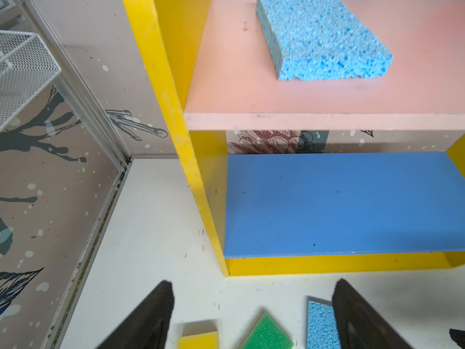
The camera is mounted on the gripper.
Which is farther from the gripper's fingertips, the yellow sponge near (198,346) or the blue sponge near (320,43)? Answer: yellow sponge
Is the green-topped sponge near (267,344) out of reach for the gripper fingertips if they can only go 20 cm in a straight line? Return a boolean. Answer: True
